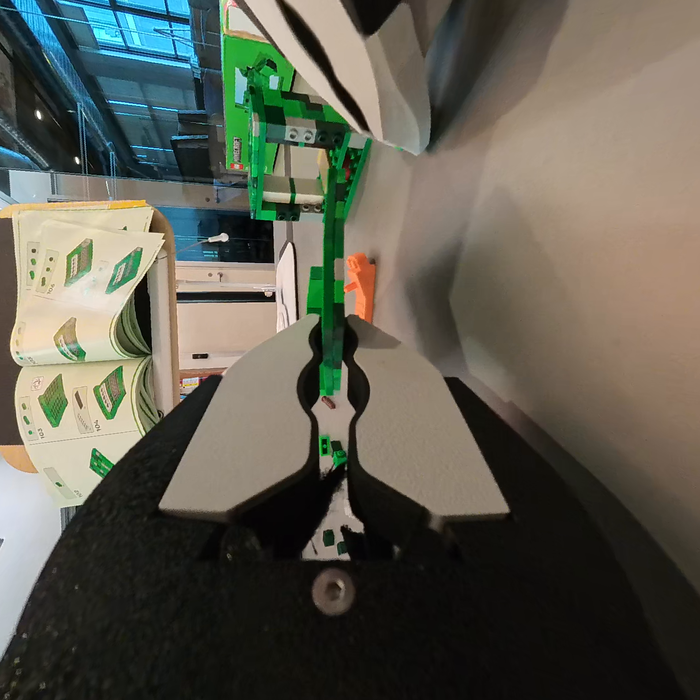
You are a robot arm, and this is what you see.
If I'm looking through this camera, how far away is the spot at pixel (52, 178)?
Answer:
301.7 cm
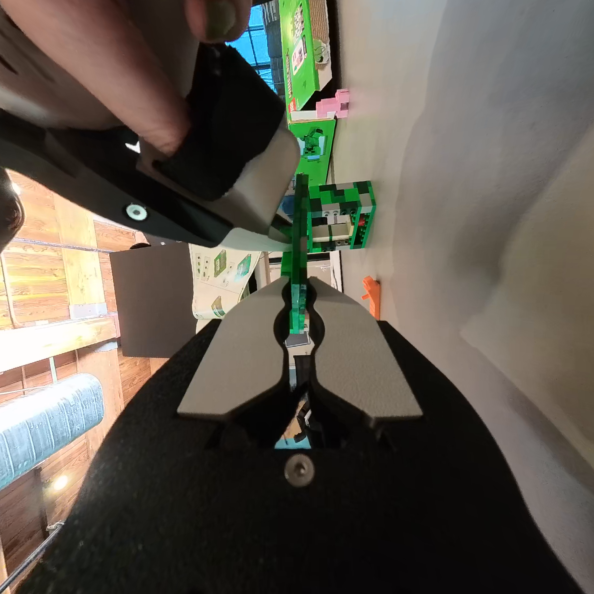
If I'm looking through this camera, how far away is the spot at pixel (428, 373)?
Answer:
7.5 cm
